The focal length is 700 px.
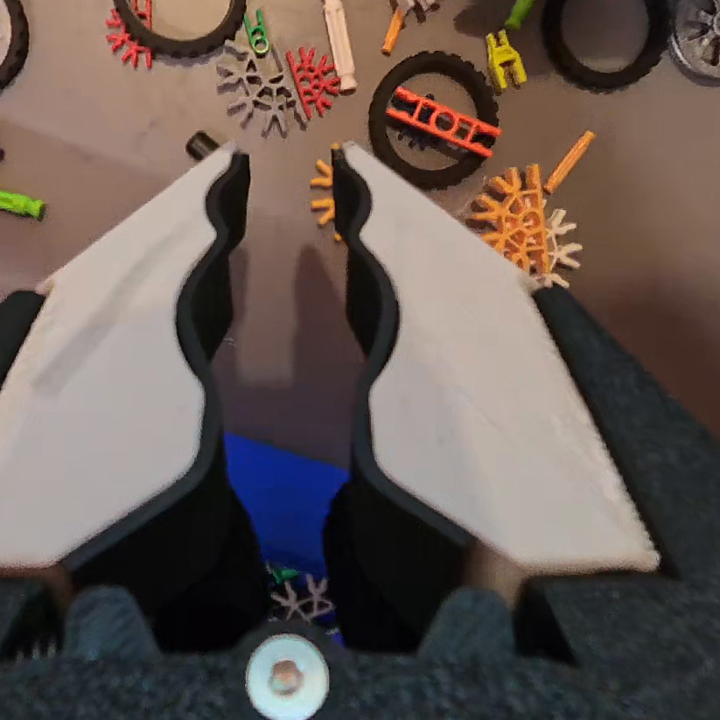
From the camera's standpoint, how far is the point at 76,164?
21.7cm

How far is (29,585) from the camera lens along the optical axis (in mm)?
64

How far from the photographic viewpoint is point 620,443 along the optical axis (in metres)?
0.079

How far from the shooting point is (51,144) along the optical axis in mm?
213

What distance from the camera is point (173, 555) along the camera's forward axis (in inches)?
2.89

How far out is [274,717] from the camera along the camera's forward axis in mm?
55
